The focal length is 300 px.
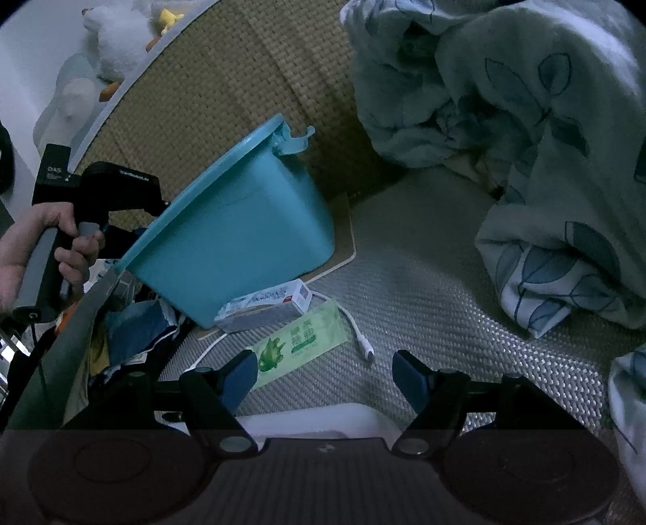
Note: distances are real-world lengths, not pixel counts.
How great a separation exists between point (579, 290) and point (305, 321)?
8.70 inches

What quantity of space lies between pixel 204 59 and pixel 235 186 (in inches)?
12.41

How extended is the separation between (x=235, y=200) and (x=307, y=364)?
162 millimetres

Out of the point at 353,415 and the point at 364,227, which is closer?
the point at 353,415

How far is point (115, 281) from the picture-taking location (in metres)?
0.538

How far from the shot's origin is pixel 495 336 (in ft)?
0.475

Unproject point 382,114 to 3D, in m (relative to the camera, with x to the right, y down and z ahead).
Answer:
(0.066, -0.188, 0.287)

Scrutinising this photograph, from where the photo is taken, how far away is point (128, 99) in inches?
15.24

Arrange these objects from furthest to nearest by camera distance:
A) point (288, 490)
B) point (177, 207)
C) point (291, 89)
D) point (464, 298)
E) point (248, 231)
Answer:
point (291, 89)
point (248, 231)
point (177, 207)
point (464, 298)
point (288, 490)

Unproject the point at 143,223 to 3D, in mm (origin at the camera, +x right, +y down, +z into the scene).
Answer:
(-366, -129, 528)

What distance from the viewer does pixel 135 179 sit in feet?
0.770

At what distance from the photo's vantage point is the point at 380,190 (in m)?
0.371

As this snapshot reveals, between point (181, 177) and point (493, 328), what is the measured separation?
526 millimetres

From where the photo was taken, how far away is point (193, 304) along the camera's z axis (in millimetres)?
353

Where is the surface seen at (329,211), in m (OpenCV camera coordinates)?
(0.009, -0.103, 0.402)

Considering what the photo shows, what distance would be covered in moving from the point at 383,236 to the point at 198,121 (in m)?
0.375

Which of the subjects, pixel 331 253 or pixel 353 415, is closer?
pixel 353 415

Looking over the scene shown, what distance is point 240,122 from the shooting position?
1.373 ft

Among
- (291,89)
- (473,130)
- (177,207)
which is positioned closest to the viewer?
(473,130)

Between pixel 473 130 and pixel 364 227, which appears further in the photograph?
pixel 364 227

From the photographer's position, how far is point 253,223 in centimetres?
28.6

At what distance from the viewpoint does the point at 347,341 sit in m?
0.225

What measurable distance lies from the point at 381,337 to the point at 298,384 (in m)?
0.072
